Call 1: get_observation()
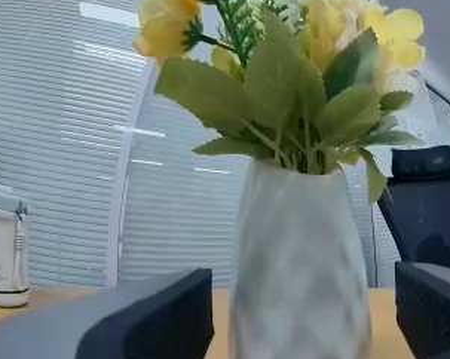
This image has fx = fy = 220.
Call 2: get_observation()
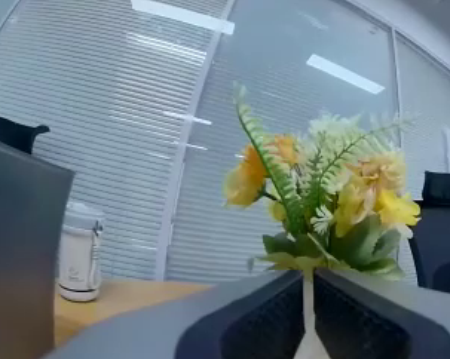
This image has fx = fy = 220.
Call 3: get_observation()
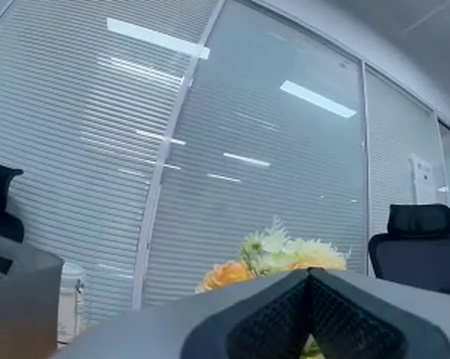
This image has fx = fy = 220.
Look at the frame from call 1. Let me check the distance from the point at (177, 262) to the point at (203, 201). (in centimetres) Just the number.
20.6
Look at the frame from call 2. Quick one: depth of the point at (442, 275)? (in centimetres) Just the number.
54.0
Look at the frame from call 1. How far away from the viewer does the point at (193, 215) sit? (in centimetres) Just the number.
74.6
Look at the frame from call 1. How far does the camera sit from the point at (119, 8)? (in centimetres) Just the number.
79.3
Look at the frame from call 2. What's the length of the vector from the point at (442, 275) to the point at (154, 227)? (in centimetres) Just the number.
103.9
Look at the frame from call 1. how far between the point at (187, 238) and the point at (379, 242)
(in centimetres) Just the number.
87.1
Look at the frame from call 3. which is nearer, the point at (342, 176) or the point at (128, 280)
point at (128, 280)
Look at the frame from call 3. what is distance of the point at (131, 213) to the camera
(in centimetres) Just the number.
83.0
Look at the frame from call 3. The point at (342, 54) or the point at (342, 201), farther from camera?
point at (342, 54)
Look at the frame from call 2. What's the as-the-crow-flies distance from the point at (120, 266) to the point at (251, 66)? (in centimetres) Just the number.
91.1
